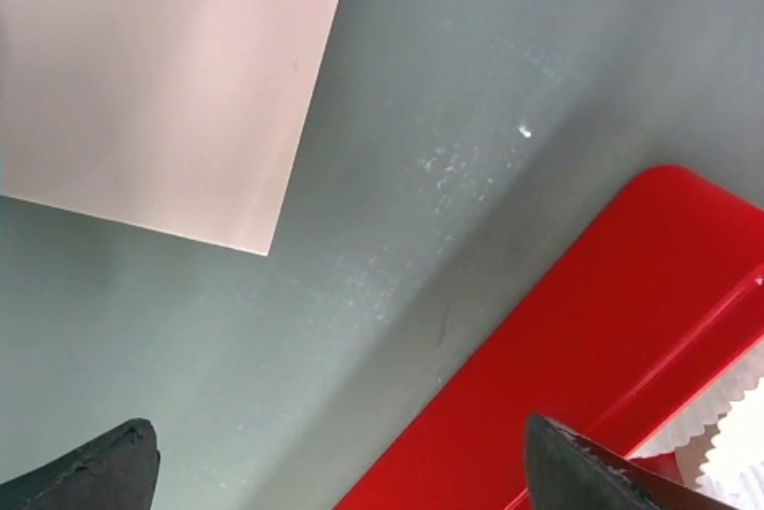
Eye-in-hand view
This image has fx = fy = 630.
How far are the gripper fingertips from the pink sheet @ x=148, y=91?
Roughly 8.6 cm
